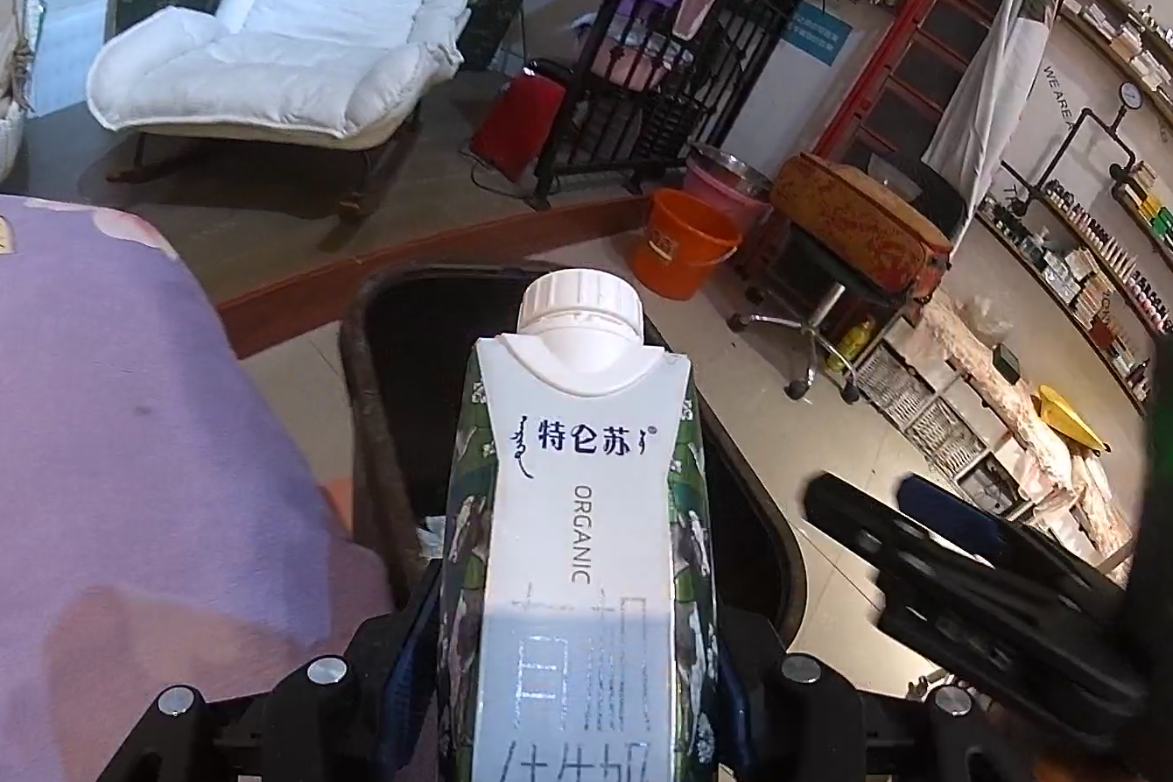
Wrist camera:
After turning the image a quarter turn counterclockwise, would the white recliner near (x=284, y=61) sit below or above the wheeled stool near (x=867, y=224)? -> Below
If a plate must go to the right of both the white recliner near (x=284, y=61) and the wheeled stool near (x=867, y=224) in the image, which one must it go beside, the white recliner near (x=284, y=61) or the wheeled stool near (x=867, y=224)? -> The wheeled stool
